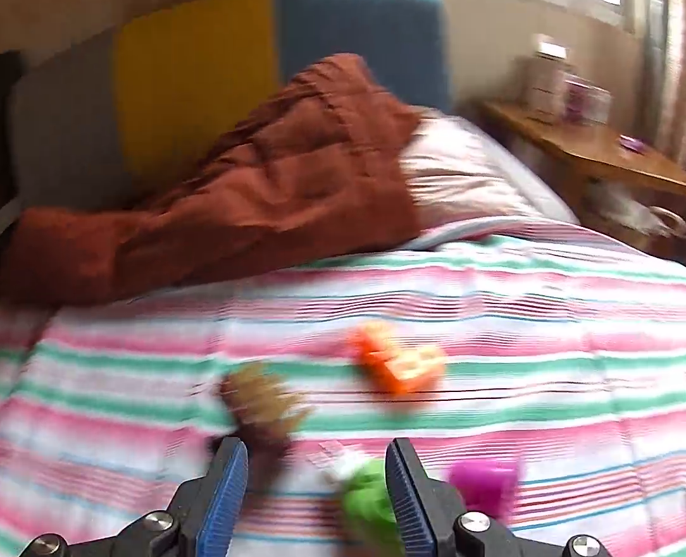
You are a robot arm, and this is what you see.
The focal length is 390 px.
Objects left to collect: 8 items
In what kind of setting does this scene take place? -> A bedroom
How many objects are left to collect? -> 8 items
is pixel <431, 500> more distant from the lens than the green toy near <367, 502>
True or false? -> False
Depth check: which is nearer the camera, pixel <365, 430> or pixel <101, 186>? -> Pixel <365, 430>, I think.
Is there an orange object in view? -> Yes, an orange object is in view.
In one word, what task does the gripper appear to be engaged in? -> Grasping
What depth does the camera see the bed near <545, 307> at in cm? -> The camera is 33.0 cm from the bed near <545, 307>.
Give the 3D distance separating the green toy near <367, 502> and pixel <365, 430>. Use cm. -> I get 7.0 cm.
